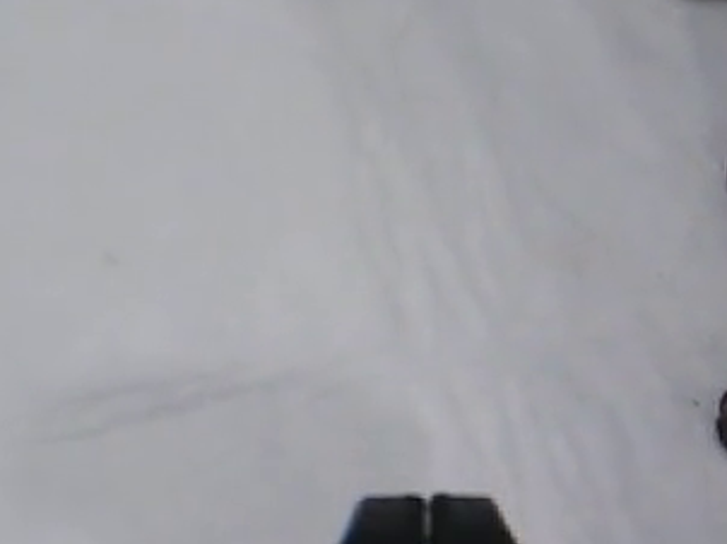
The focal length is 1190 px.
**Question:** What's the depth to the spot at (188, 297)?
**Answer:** 12.1 inches

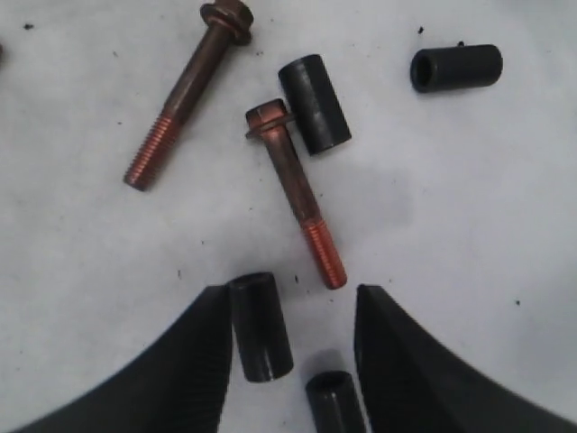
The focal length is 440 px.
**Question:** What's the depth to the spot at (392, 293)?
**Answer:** 7.0 inches

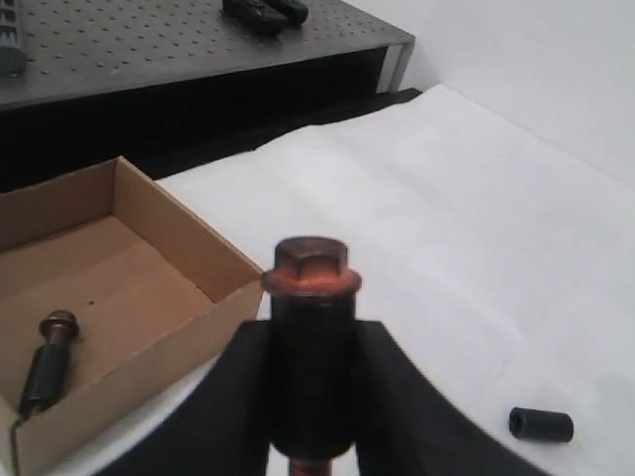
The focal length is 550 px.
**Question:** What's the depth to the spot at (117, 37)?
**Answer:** 20.7 inches

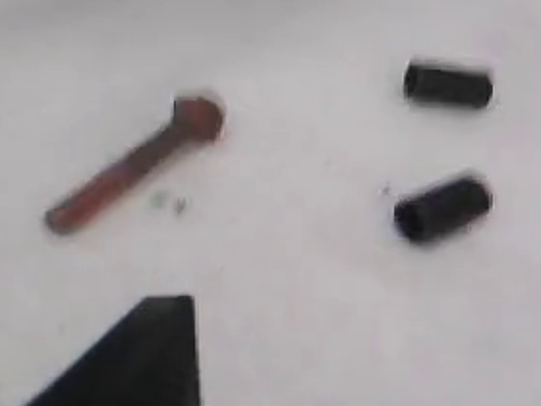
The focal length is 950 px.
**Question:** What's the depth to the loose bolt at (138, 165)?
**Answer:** 13.7 inches

